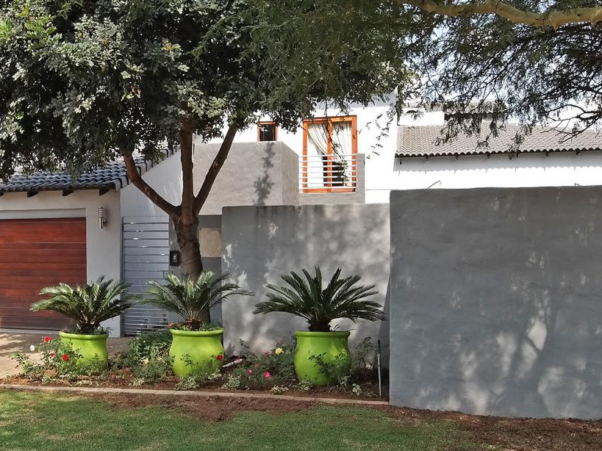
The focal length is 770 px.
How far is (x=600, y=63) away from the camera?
30.6 ft

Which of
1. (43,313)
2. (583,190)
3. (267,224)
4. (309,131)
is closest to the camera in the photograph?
(583,190)

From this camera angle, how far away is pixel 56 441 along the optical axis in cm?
661

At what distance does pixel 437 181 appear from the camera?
24523mm

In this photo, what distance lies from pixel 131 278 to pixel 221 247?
9.56 ft

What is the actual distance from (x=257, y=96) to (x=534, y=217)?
3338 millimetres

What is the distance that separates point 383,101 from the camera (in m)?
11.8

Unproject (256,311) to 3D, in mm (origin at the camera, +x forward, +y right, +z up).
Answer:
(9694, -584, -1075)

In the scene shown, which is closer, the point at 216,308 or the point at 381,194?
the point at 216,308

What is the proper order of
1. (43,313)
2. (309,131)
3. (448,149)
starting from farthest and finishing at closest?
(448,149), (309,131), (43,313)

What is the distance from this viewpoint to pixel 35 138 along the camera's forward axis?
9.37 metres

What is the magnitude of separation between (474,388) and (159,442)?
3.23 meters

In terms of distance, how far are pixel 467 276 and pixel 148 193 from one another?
5.03 m

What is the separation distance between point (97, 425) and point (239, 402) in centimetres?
175

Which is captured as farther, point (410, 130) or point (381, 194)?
point (410, 130)

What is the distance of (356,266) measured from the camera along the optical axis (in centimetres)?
1005

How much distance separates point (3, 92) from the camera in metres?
8.84

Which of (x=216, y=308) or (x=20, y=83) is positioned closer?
(x=20, y=83)

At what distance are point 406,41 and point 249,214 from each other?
3.03 metres

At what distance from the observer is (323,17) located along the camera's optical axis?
668 centimetres

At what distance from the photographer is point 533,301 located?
311 inches

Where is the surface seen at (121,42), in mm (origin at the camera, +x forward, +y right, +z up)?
(8460, -2026, 2077)

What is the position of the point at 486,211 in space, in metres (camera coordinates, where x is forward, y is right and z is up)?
(7.96, 1.75, 0.13)
